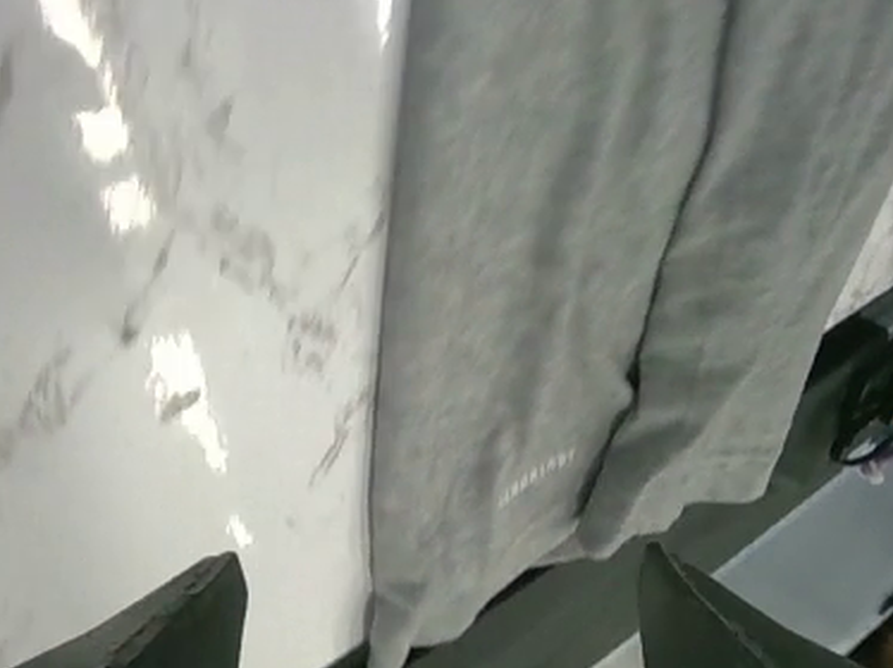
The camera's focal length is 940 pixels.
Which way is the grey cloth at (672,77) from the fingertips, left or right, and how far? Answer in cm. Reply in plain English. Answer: Relative to the jaws, the side-to-side position of the grey cloth at (672,77) is 6.4 cm to the right.
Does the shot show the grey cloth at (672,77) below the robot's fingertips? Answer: No.
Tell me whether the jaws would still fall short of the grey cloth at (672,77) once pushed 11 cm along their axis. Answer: Yes.
